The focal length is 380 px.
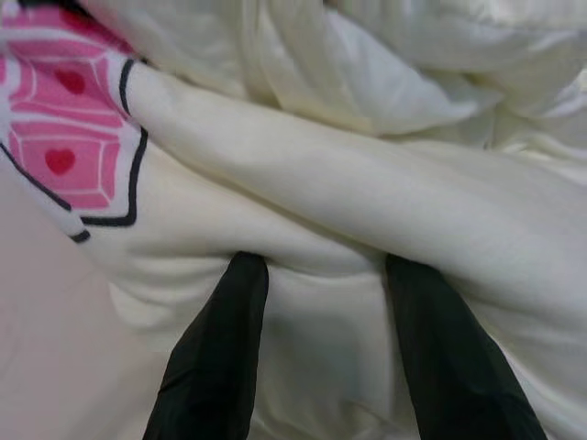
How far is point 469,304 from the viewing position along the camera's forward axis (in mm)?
90

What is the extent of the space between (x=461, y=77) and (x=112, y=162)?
0.315ft

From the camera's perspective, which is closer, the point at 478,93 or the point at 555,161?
the point at 478,93

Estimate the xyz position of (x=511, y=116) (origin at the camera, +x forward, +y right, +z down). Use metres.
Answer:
(0.126, 0.072, -0.035)

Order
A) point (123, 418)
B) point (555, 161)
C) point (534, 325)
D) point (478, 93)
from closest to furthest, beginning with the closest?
1. point (534, 325)
2. point (478, 93)
3. point (555, 161)
4. point (123, 418)

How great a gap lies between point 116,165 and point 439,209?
8.1 centimetres

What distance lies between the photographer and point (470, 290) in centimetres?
8.5

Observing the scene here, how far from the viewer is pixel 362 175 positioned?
3.20 inches

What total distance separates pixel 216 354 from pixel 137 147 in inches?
2.37

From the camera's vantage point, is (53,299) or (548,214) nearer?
(548,214)

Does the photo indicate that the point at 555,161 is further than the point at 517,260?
Yes

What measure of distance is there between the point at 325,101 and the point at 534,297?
0.213 ft

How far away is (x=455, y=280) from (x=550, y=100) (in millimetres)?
76

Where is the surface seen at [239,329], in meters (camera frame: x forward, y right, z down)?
(0.073, -0.011, 0.021)

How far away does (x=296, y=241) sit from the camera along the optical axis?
9.3 cm

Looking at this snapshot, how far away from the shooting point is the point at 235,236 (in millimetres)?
94

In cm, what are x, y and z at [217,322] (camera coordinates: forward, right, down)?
(7.3, -1.5, 2.0)

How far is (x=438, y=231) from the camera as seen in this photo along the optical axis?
0.080 metres

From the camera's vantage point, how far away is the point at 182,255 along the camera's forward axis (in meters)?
0.101

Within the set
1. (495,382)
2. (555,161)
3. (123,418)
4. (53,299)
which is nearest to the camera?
(495,382)

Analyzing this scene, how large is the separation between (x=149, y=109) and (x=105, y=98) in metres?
0.014

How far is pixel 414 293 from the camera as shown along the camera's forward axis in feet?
0.259

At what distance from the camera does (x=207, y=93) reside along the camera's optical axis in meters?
0.098
